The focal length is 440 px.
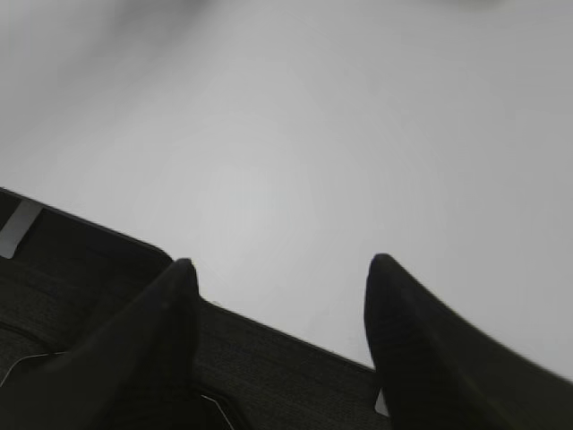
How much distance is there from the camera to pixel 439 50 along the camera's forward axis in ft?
1.35

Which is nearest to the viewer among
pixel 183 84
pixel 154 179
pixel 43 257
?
pixel 154 179

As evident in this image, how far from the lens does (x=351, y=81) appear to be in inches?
15.61

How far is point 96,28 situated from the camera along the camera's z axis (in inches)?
16.87

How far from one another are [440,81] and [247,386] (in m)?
0.77

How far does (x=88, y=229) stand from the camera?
3.497 feet

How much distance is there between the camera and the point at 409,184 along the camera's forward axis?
35.0cm

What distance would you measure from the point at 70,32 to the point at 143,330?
1.415 ft

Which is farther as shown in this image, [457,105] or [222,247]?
[457,105]

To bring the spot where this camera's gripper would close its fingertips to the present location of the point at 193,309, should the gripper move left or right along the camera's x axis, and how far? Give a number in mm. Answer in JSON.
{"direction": "left", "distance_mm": 23}

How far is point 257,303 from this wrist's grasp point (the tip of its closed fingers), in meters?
0.20

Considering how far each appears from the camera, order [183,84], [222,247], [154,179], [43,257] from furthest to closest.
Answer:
[43,257], [183,84], [154,179], [222,247]

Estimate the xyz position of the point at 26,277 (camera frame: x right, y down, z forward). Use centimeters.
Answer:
(-60.3, 18.1, 102.0)

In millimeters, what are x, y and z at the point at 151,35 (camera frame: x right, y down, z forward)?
(-131, -156, 423)

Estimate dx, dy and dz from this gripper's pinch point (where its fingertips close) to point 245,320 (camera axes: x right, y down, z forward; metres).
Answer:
(-0.030, 0.064, 0.203)

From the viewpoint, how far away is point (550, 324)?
30.3 cm

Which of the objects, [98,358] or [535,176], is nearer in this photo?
[98,358]

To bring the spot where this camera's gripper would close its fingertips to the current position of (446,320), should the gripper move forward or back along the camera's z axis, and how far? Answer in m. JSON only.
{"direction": "back", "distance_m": 0.035}

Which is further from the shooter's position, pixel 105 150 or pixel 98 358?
pixel 105 150

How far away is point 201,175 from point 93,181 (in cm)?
8.7

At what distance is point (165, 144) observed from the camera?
1.215ft

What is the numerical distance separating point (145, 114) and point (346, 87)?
17.9cm

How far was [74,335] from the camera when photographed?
3.165ft

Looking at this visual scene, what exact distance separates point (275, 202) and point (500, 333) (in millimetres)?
184

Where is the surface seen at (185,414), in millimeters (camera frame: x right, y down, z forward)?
(-194, 407, 835)

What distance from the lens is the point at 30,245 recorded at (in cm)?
105.1

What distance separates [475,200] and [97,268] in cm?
91.6
